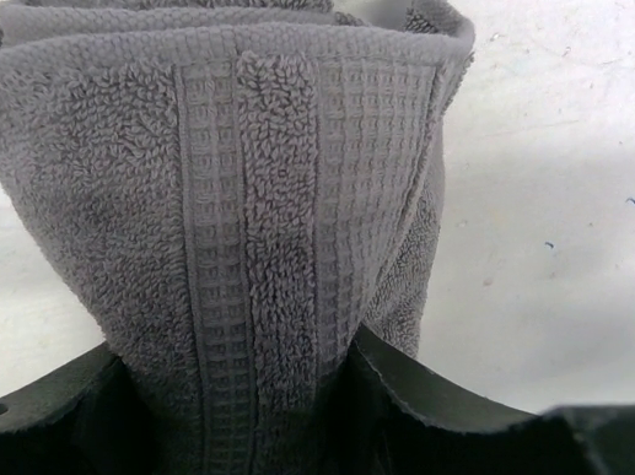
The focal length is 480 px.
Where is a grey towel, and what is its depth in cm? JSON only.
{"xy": [213, 146], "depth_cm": 7.4}
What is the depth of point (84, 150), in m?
0.07
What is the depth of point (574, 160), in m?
0.19
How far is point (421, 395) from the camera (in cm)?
7.7
